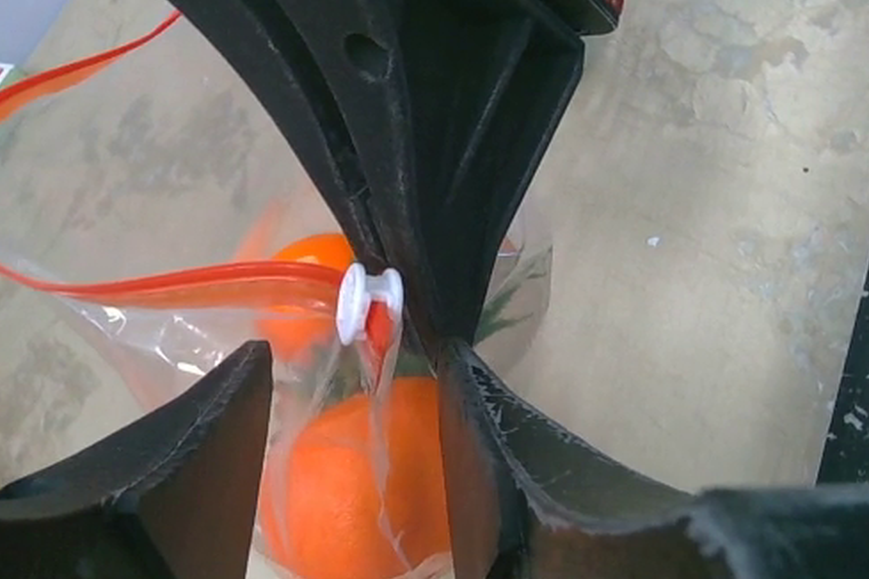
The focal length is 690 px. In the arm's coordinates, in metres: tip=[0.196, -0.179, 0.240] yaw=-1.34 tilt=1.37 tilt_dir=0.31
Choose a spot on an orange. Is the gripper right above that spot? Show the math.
Orange: pixel (324, 535)
Where the gripper would land: (353, 356)
Error right in the picture ≈ -0.018 m
Error up in the picture ≈ -0.033 m
Picture right, in the arm's axes = (cos(yaw), sin(yaw)) = (cos(-1.34), sin(-1.34)) = (0.229, -0.973)
Picture up, in the arm's axes = (-sin(yaw), cos(yaw)) = (0.973, 0.229)
Move = error right × picture right + error up × picture up = -0.018 × (0.229, -0.973) + (-0.033) × (0.973, 0.229) = (-0.036, 0.010) m
Target = tip + move = (0.196, -0.179) + (-0.036, 0.010) = (0.160, -0.169) m
Distance to move = √((-0.036)² + 0.010²) = 0.037 m
Lined up (within 0.02 m)? 0.037 ≥ 0.02, so no
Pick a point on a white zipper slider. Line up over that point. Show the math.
White zipper slider: pixel (359, 288)
Where the gripper would land: (353, 356)
Error right in the picture ≈ 0.009 m
Error up in the picture ≈ 0.007 m
Picture right, in the arm's axes = (cos(yaw), sin(yaw)) = (cos(-1.34), sin(-1.34)) = (0.229, -0.973)
Picture up, in the arm's axes = (-sin(yaw), cos(yaw)) = (0.973, 0.229)
Move = error right × picture right + error up × picture up = 0.009 × (0.229, -0.973) + 0.007 × (0.973, 0.229) = (0.009, -0.007) m
Target = tip + move = (0.196, -0.179) + (0.009, -0.007) = (0.205, -0.186) m
Distance to move = √(0.009² + (-0.007)²) = 0.011 m
Lined up before the move (within 0.02 m)? 0.011 < 0.02, so yes
